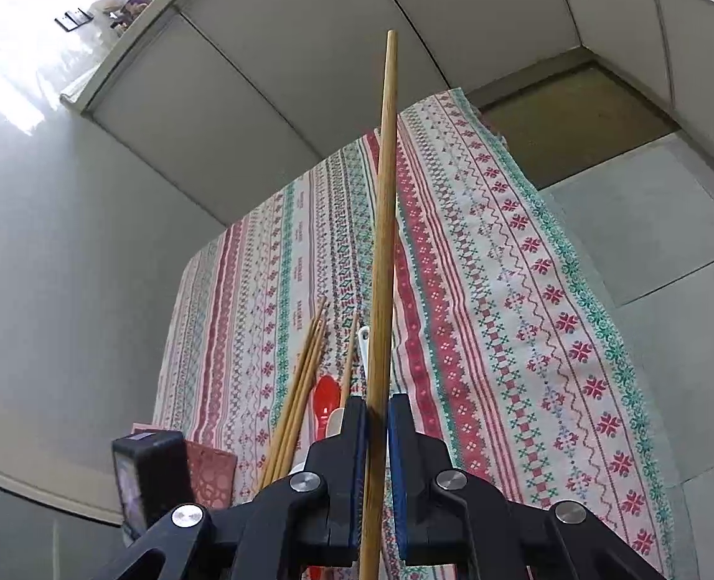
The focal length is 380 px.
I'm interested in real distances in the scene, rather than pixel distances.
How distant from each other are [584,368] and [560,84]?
0.959 m

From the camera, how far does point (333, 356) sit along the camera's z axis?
1.257ft

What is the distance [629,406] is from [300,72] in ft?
3.090

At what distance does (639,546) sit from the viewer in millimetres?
147

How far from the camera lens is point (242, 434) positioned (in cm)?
39.4

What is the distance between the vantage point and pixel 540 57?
31.63 inches

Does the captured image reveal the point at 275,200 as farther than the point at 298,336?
Yes

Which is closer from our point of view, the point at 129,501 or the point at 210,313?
the point at 129,501

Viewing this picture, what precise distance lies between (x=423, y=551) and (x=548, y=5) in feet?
3.578

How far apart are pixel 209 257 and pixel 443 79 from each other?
2.347 feet

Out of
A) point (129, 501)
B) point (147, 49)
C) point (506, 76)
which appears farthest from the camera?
point (506, 76)

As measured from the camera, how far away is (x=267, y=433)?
37.3 centimetres

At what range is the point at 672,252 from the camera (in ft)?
1.611

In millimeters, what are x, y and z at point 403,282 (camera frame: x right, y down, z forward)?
(45, -7, 373)

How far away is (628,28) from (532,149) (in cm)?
38.7

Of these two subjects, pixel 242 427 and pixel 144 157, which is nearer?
pixel 242 427

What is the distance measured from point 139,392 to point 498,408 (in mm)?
754

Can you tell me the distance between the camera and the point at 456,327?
31.2 centimetres

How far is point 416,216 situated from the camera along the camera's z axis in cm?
41.3

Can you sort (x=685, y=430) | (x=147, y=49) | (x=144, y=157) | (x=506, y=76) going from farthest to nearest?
(x=144, y=157)
(x=506, y=76)
(x=147, y=49)
(x=685, y=430)

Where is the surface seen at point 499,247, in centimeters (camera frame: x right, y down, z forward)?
(12.8, -3.9, 32.8)

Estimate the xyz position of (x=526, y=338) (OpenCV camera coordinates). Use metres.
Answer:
(0.128, 0.036, 0.269)

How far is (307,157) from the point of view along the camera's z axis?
103.7 cm
